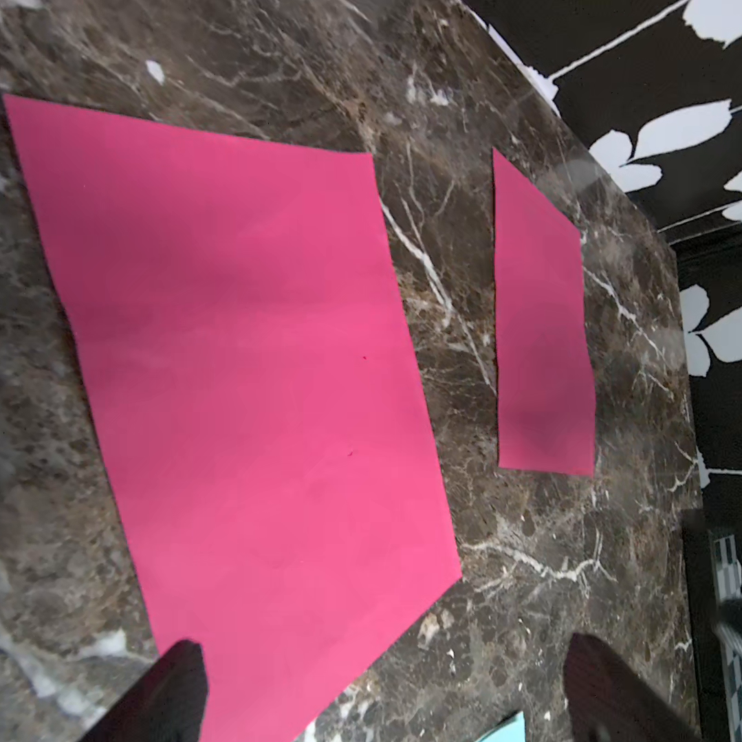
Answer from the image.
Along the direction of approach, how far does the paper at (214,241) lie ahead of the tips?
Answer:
~11.2 cm
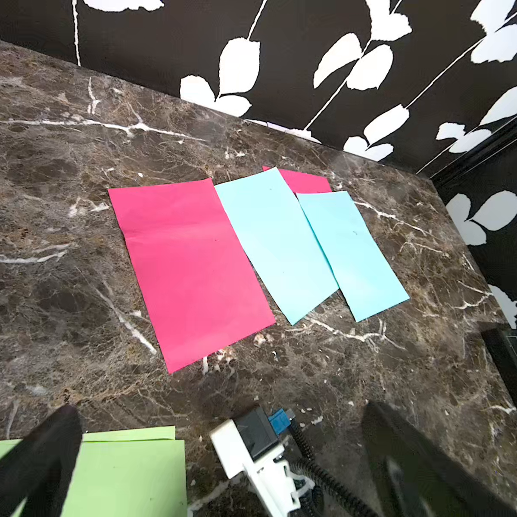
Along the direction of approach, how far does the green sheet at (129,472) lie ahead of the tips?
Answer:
~7.1 cm
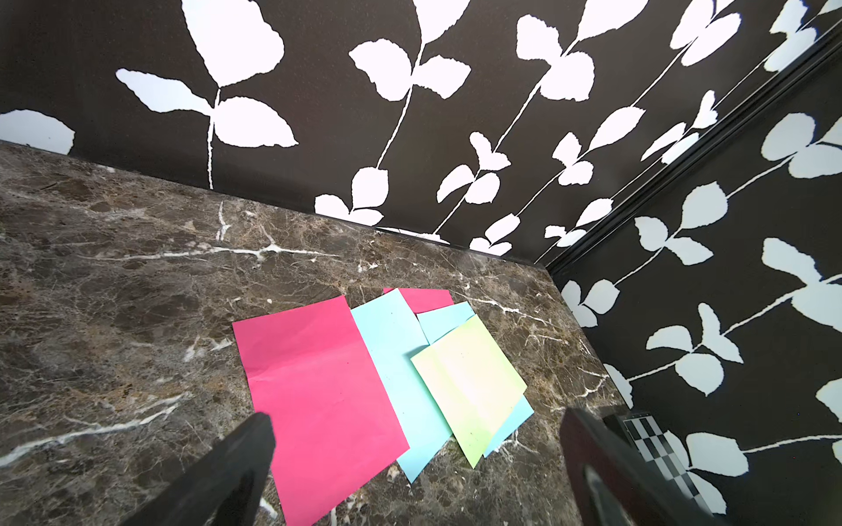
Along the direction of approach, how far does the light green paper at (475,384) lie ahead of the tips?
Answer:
~27.3 cm
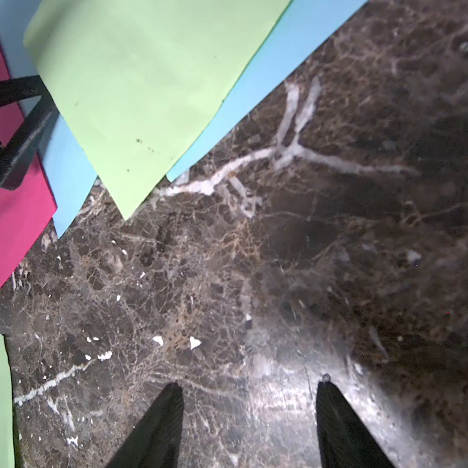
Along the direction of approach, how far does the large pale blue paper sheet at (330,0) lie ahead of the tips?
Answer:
~6.6 cm
